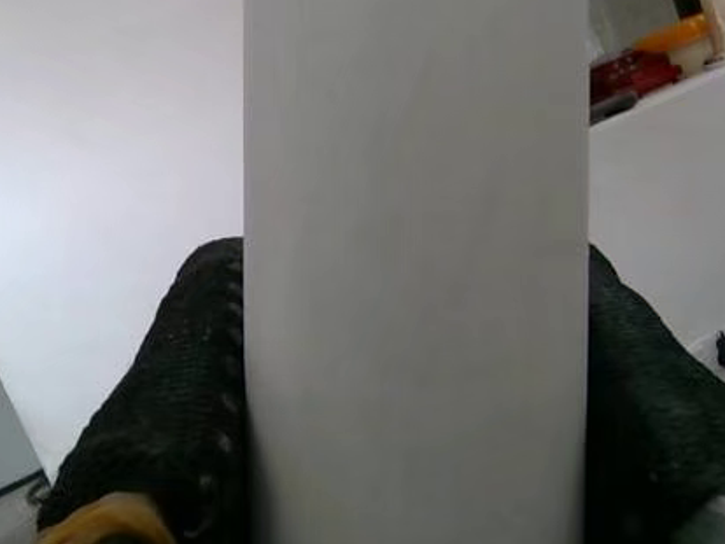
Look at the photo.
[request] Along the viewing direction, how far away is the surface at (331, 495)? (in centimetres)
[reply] 6.1 centimetres
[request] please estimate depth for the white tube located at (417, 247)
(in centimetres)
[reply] 5.7 centimetres
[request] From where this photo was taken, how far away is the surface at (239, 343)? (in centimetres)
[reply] 7.0 centimetres
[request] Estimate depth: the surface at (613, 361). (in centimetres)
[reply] 6.7 centimetres
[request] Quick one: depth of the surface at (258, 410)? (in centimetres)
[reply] 6.4 centimetres
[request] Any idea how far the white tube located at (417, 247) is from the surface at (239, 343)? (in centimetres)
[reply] 2.3 centimetres
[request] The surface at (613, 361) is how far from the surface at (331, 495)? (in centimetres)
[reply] 2.8 centimetres
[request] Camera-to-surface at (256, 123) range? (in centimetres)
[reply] 6.3 centimetres
